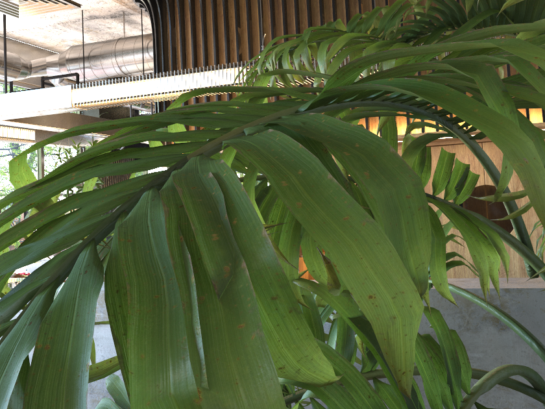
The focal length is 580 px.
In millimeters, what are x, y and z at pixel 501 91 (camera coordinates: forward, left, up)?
(483, -199, 98)

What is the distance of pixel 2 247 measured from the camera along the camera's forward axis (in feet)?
1.54

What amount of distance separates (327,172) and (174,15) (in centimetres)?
480

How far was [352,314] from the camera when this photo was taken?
97cm

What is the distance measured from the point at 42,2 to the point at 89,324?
4.61 metres

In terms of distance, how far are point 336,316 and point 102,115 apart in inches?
413

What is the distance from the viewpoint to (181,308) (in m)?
0.30

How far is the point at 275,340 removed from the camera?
320mm

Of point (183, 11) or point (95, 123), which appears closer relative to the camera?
point (95, 123)

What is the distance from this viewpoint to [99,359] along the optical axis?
10.6 feet

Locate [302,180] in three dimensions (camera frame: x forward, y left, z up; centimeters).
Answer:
(36, -2, 2)

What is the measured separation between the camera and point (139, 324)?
0.29 metres

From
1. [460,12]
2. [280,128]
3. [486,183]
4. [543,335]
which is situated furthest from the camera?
[486,183]

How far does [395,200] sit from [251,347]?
0.49 ft

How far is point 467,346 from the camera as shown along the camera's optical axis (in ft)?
8.22

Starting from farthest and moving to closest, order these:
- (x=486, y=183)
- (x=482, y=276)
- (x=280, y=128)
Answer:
(x=486, y=183) → (x=482, y=276) → (x=280, y=128)

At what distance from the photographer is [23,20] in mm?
8456

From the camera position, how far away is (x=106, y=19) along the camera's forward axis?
8.51 meters

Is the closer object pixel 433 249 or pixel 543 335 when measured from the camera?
pixel 433 249

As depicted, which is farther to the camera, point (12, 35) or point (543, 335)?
point (12, 35)

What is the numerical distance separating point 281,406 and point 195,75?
11.2ft

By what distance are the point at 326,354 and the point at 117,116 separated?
35.8 feet

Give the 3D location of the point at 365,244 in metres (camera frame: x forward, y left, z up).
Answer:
(0.31, -0.05, -0.02)
